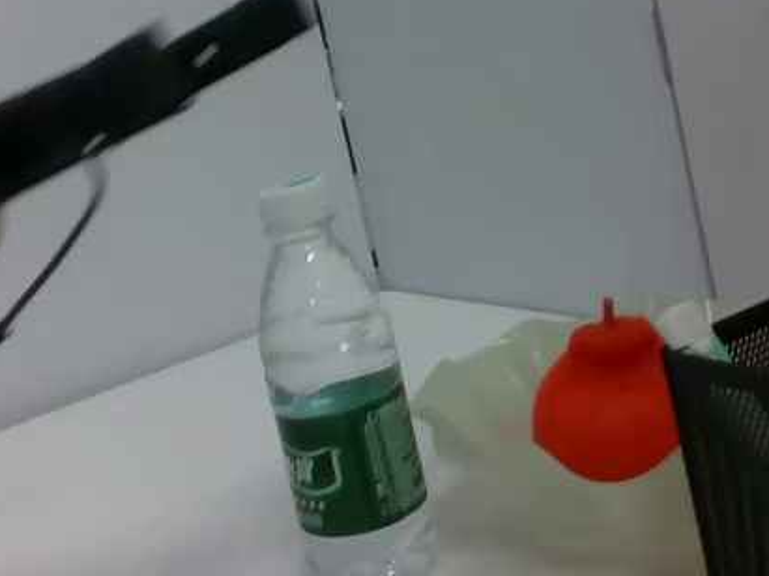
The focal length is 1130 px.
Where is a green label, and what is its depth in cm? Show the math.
Pixel: (352, 462)
Edges: (290, 478), (416, 449)
Size in the image = √((416 − 290)² + (478 − 449)²) = 129 px
Real size ≈ 5.7 cm
Distance = focal length × real size ÷ size in the image = 1130 × 5.7 ÷ 129 = 49.9 cm
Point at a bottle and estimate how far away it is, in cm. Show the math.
Pixel: (326, 343)
Edges: (269, 396), (399, 368)
Size in the image = √((399 − 269)² + (396 − 368)²) = 133 px
Real size ≈ 5.9 cm
Distance = focal length × real size ÷ size in the image = 1130 × 5.9 ÷ 133 = 50.1 cm
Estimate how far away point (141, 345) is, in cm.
95.4
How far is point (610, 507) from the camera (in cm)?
46.9
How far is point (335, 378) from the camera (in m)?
0.488
